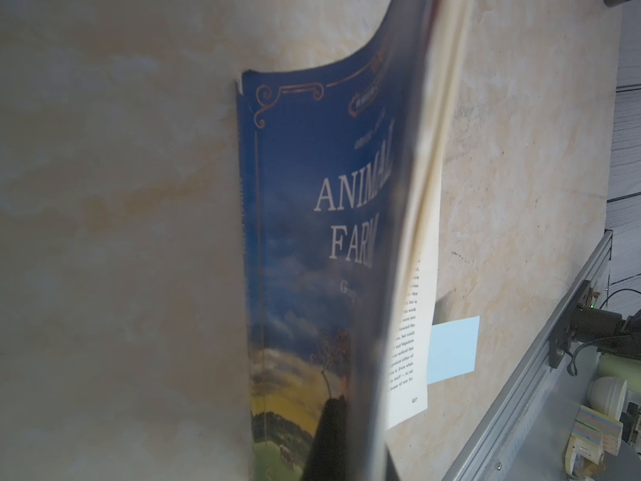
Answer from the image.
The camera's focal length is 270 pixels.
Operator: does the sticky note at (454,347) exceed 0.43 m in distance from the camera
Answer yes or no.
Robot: no
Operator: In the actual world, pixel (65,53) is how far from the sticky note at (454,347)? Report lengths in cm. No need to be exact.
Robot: 30 cm
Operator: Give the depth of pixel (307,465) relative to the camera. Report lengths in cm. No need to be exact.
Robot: 6 cm
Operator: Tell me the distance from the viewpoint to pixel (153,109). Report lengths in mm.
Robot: 108 mm
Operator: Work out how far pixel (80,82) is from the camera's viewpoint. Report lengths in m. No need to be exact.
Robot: 0.10 m
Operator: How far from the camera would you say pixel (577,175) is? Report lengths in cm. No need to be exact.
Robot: 41 cm
